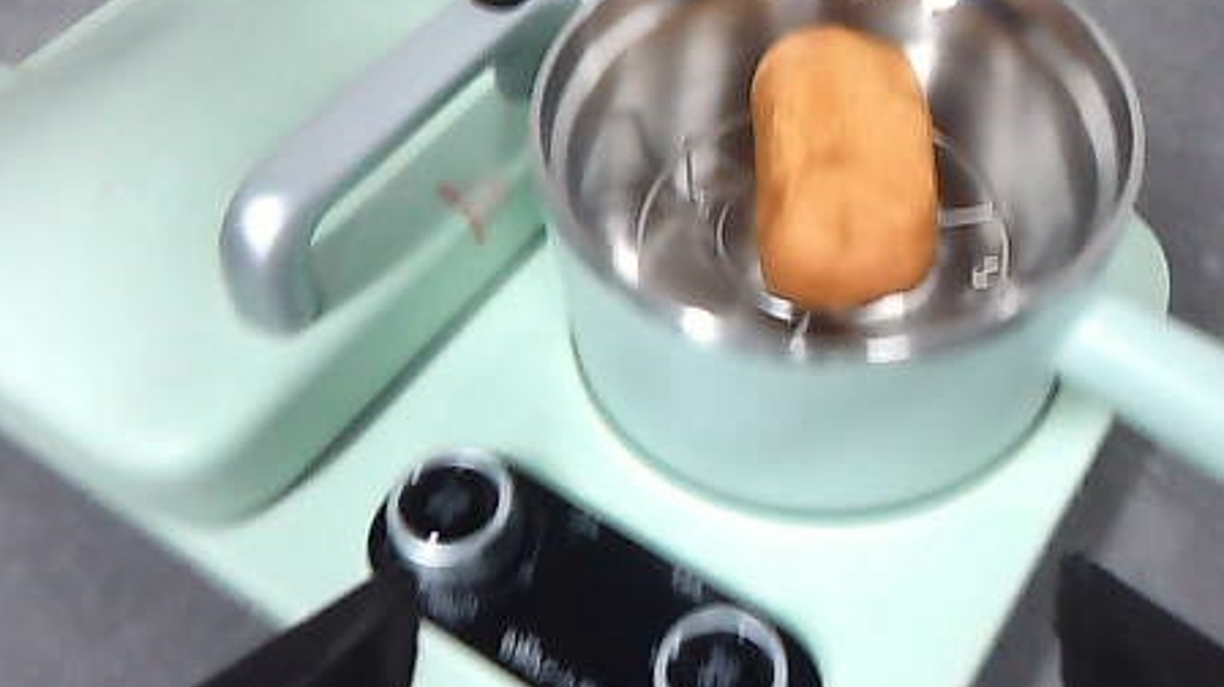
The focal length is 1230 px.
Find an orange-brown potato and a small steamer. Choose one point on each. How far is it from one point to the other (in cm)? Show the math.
Orange-brown potato: at (840, 167), depth ≈ 31.0 cm
Small steamer: at (770, 399), depth ≈ 29.3 cm
Gap across the image ≈ 6.0 cm
Depth gap = 31.0 - 29.3 = 1.7 cm
Straight-line distance = √(gap across the image² + depth gap²) = √(6.0² + 1.7²) = 6.2 cm
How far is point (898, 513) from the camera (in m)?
0.34
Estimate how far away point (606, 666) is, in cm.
31.7
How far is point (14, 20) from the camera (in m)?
0.55
